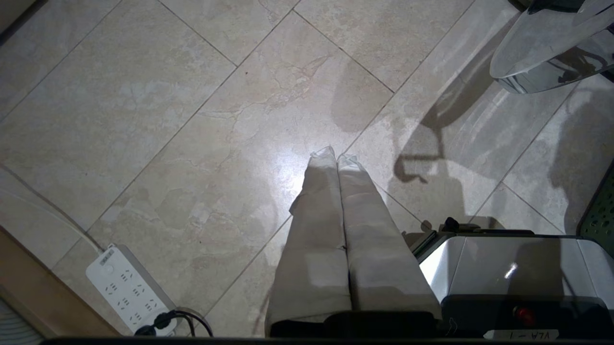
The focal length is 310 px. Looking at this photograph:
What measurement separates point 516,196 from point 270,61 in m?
0.688

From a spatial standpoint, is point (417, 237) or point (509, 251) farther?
point (417, 237)

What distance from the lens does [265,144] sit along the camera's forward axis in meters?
0.749

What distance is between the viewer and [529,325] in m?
0.475

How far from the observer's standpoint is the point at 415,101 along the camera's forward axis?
76.6 centimetres

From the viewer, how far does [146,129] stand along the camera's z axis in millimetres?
746

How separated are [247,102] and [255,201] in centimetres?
24.1

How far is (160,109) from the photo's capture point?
75.0cm

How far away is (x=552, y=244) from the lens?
0.488 meters

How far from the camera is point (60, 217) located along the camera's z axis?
2.392 feet

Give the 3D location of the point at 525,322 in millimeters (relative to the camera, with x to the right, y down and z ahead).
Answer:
(336, 227, 474)

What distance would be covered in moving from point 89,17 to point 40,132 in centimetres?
30.8

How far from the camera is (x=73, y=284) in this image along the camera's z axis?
72.0 cm

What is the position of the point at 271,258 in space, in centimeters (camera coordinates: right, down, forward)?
(-8.4, 19.3, 72.7)

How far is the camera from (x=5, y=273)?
26.09 inches

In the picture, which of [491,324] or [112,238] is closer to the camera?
[491,324]

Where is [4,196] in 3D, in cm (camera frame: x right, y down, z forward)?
(-71.9, 5.1, 73.1)

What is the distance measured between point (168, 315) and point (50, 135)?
515mm

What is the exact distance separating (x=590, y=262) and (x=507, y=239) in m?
0.136

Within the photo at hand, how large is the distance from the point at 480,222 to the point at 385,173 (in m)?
0.258

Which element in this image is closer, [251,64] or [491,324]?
[491,324]
